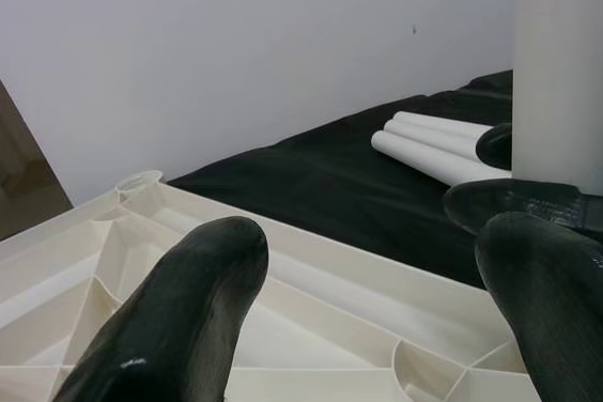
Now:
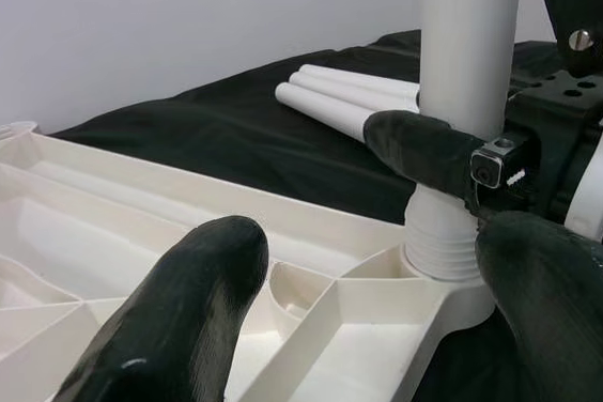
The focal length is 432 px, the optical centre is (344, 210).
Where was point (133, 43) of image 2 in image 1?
[241, 98]
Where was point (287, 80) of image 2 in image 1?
[382, 128]
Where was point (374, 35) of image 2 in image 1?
[465, 79]
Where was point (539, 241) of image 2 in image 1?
on the gripper
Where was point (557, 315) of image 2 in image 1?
on the gripper
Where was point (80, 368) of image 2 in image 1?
on the gripper
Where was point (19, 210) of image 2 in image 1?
[145, 255]
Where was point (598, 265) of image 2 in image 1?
on the gripper
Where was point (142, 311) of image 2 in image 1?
on the gripper
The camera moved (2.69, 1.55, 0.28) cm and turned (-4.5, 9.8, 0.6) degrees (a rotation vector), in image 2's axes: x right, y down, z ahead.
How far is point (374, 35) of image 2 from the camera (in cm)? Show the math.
Same point in image 1: (465, 79)
Lens distortion: small
With the camera's turn undone = (465, 79) rotated by (4.5, -9.8, -0.6) degrees = (389, 45)
Shift in x = 389 − 374 = 15 px
Pixels from centre = 389 − 344 = 45 px
Depth = (focal length × move right − pixels from centre × move ahead) ÷ shift = (432 × 2.69 − 45 × 0.28) ÷ 15 = (1162.08 − 12.6) ÷ 15 = 1149.48 ÷ 15 = 76.6 cm
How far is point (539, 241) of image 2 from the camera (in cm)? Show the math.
Same point in image 1: it moves with the camera, so can't triangulate
Depth by eye ≈ 8.0 cm
